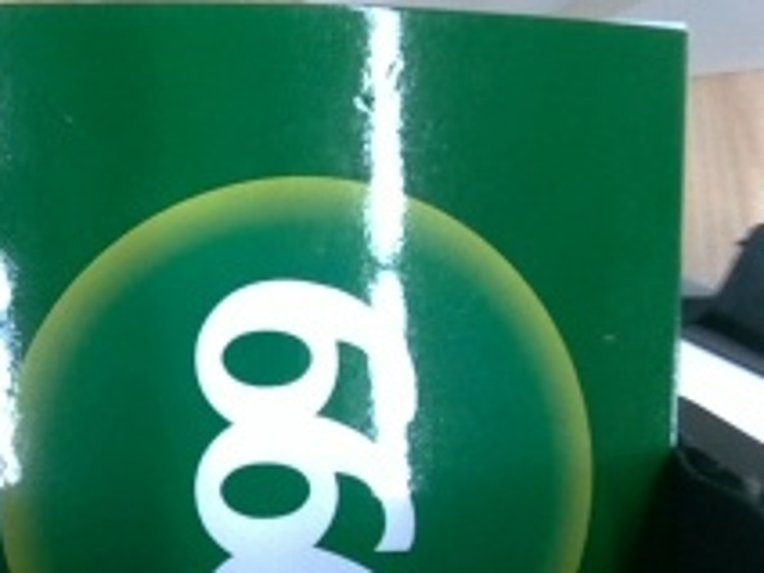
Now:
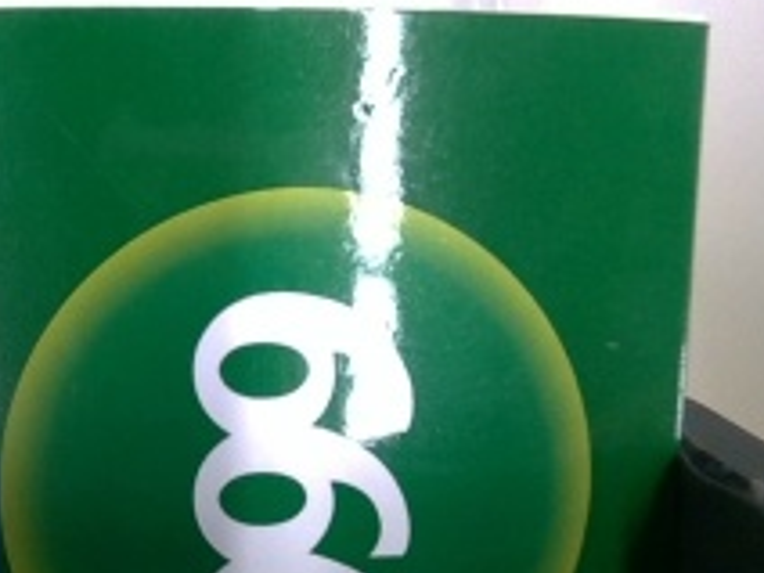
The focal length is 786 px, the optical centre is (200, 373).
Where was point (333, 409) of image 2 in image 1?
moved
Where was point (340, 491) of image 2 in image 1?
moved
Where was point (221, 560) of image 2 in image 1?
moved
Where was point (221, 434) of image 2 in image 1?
moved
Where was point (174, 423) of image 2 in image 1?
moved
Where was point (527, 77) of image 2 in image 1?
moved
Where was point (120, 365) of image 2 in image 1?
moved
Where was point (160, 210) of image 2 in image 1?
moved
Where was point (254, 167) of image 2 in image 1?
moved
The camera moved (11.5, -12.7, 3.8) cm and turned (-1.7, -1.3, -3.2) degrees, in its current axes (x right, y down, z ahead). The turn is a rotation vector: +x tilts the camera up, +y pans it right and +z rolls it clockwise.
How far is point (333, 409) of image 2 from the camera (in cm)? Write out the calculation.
Match in image 1: it moved, so can't triangulate
Depth by eye ≈ 7.3 cm
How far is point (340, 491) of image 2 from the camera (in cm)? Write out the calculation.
Match in image 1: it moved, so can't triangulate
Depth by eye ≈ 7.4 cm
